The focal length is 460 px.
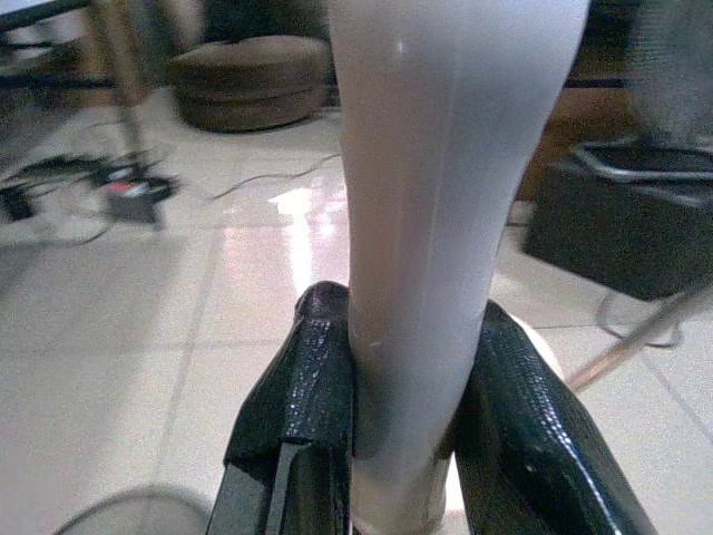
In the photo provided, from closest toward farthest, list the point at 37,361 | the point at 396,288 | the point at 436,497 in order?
the point at 396,288 < the point at 436,497 < the point at 37,361

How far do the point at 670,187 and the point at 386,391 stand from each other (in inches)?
48.41

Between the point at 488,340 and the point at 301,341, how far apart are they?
1.14 inches

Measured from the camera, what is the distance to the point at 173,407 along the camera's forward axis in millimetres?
884

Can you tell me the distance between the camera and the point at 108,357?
96.0cm

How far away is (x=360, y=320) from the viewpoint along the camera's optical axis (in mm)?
64

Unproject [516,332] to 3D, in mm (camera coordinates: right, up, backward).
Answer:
(25, -10, -73)

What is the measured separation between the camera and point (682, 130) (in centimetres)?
105.6

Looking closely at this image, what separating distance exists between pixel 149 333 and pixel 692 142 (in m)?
1.451

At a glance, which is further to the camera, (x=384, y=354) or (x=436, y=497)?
(x=436, y=497)

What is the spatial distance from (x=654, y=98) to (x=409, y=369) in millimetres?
1211

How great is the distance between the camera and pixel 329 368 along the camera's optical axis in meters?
0.061

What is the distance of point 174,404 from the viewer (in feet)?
2.912

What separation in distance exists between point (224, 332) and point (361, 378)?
3.324 feet

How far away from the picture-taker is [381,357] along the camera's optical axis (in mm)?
63

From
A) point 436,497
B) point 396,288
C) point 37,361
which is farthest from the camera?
point 37,361

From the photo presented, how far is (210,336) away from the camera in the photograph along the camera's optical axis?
1015 mm

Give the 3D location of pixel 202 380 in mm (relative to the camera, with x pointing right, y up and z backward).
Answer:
(-318, -225, -930)

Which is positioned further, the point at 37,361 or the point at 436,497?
the point at 37,361

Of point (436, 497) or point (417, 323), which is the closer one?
point (417, 323)

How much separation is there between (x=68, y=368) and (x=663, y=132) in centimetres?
141.7

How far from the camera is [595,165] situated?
1086 millimetres

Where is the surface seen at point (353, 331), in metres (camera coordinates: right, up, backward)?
(-0.001, -0.009, -0.066)
